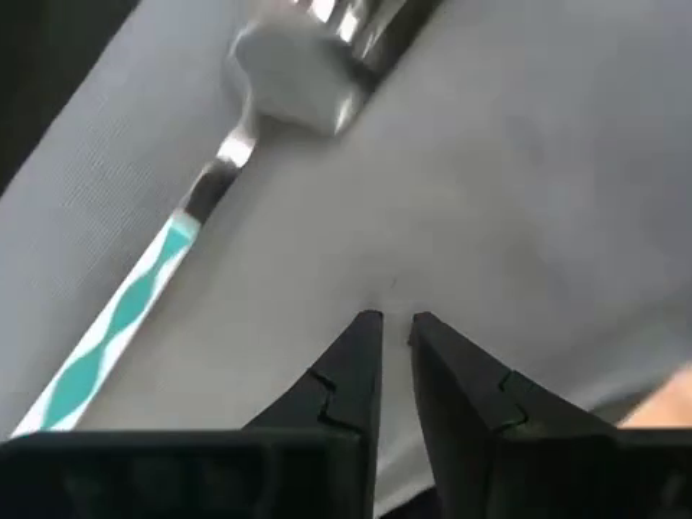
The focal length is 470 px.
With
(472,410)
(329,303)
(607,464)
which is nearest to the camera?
(607,464)

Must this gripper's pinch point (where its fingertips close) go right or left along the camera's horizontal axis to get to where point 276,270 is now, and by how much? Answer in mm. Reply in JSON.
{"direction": "left", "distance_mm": 32}

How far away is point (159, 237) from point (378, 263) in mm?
55

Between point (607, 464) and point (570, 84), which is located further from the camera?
point (570, 84)

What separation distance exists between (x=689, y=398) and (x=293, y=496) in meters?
0.126

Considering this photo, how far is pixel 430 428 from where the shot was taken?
0.090 metres

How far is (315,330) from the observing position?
12.2cm

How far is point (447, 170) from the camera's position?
109 mm

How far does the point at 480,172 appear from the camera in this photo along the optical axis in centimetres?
10.8

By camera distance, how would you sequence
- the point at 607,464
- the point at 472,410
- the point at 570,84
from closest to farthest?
1. the point at 607,464
2. the point at 472,410
3. the point at 570,84

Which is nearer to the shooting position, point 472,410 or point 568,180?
point 472,410

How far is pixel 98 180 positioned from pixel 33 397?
6.5cm

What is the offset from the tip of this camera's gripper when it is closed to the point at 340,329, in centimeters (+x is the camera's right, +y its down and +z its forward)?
(-1.5, -0.1, 1.3)

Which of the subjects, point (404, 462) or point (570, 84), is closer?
point (570, 84)

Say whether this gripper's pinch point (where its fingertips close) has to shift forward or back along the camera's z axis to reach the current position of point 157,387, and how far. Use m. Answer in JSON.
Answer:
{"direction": "forward", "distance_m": 0.021}

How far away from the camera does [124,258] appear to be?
0.121 meters

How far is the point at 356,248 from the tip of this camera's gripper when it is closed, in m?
0.026

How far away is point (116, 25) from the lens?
0.341 ft

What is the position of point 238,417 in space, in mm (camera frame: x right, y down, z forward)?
(-30, 44, 130)

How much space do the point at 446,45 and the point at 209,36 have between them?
0.170ft

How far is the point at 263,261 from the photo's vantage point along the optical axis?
119mm

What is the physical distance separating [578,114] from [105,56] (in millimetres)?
106

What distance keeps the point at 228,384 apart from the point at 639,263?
10.9cm

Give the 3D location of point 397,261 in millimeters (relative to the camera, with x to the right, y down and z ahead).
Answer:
(13, 1, 116)

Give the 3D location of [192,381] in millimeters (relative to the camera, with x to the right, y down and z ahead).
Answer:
(-42, 33, 129)

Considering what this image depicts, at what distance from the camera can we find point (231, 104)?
4.28 inches

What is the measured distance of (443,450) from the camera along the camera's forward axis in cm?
8.2
